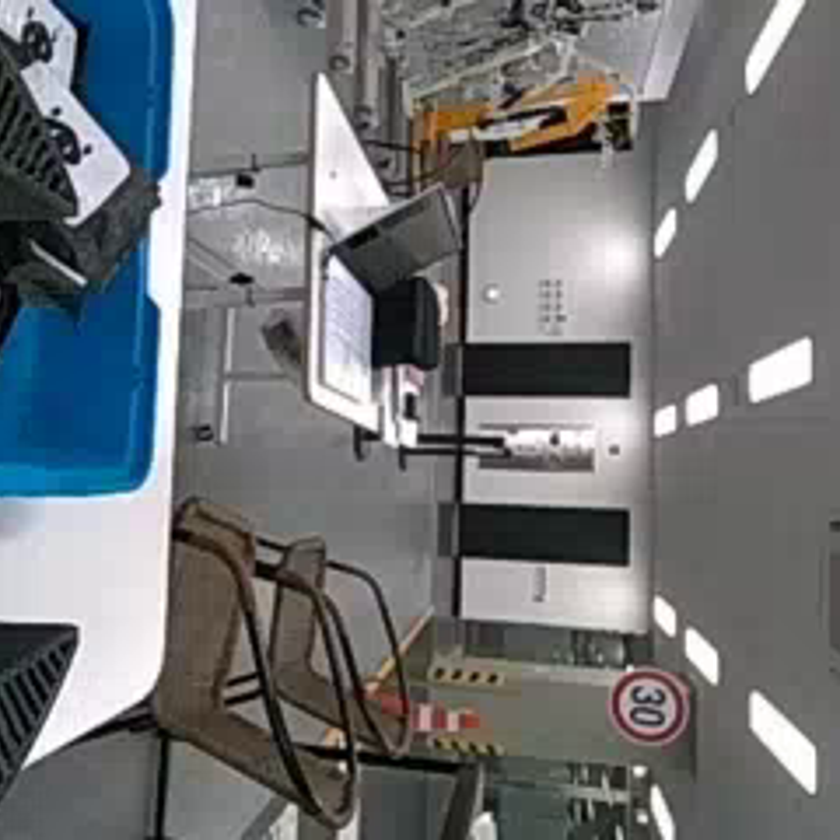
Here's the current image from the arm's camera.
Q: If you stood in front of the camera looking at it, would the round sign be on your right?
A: no
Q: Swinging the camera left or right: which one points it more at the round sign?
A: right
